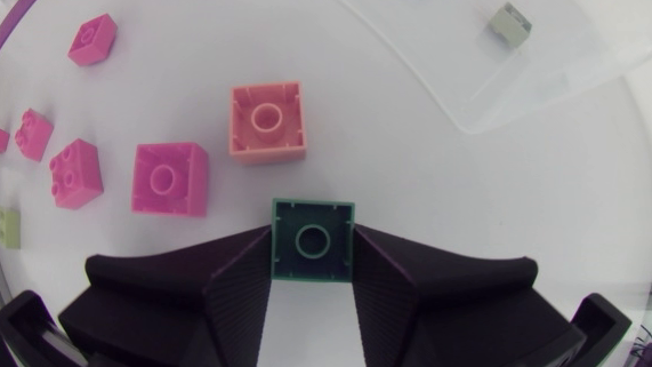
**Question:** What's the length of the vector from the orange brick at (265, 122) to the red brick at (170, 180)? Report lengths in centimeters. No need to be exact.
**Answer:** 5 centimeters

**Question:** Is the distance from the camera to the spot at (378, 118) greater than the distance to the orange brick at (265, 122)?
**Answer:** Yes

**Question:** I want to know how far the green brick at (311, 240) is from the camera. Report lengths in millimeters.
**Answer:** 98 millimeters

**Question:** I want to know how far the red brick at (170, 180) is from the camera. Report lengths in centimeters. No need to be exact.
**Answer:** 10 centimeters

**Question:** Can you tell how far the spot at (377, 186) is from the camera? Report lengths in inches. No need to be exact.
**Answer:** 5 inches

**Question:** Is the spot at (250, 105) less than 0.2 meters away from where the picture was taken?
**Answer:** Yes

